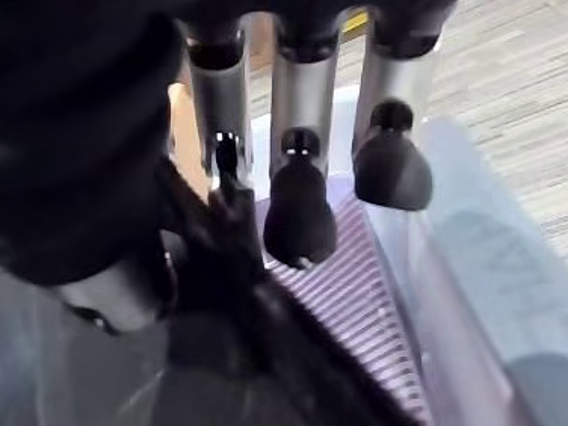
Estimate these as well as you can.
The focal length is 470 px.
point (265, 327) camera distance: 11.4 cm
camera-nearest of point (375, 70) and point (138, 186): point (138, 186)
point (555, 327) observed depth: 11.7 cm
distance camera to point (243, 396): 12.6 cm
point (295, 411) distance to camera: 12.7 cm
point (100, 135) camera distance: 7.3 cm
line length point (375, 70) to point (100, 135): 7.9 cm
